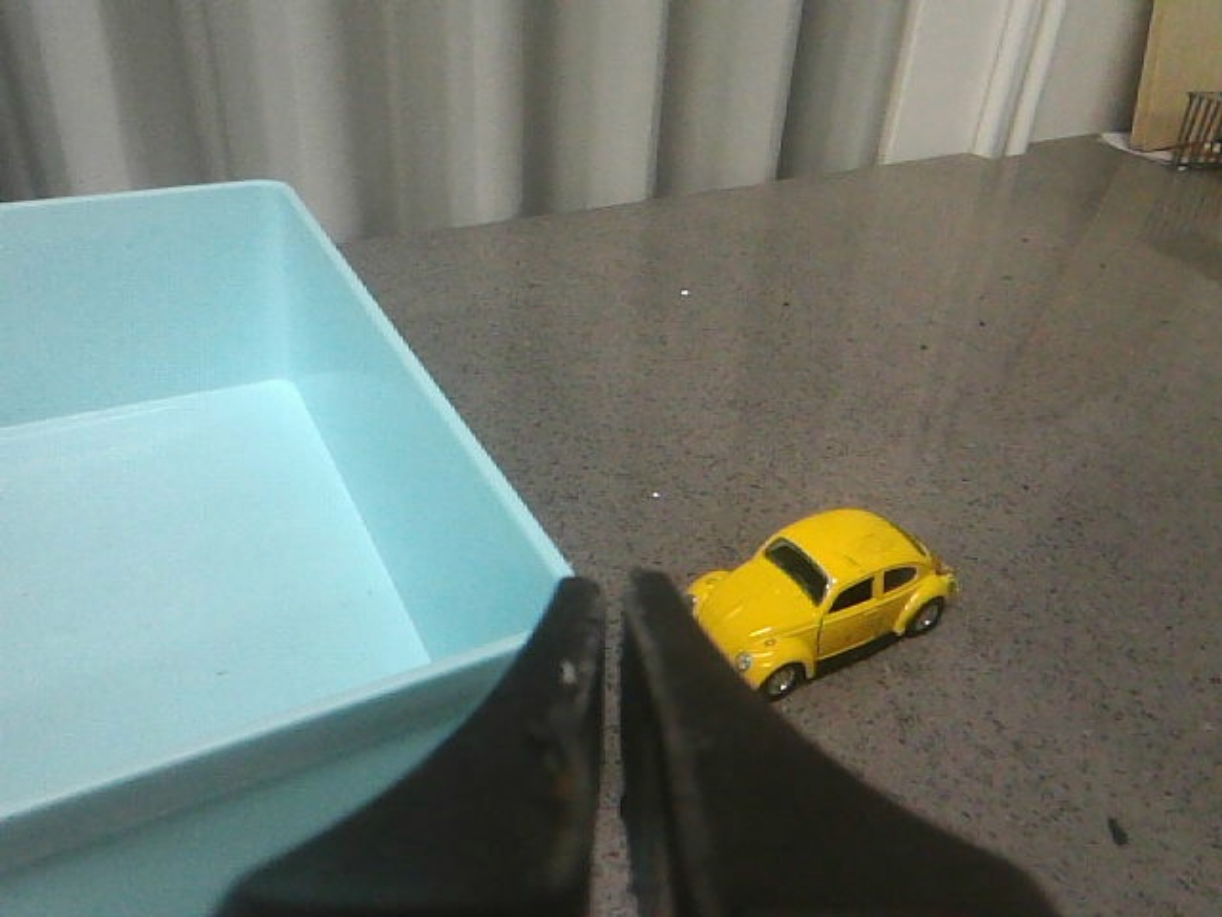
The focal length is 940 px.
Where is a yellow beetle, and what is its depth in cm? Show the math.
Location: (842, 581)
Opposite edges: (792, 524), (848, 647)
Size in pixels = √((848 − 792)² + (647 − 524)²) = 135 px
True size ≈ 4.7 cm
Depth = focal length × true size / size in pixels = 940 × 4.7 / 135 = 32.7 cm
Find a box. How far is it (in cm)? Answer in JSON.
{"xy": [273, 572], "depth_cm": 34.7}
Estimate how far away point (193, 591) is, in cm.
33.7
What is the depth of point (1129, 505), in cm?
44.1
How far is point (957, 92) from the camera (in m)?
0.878
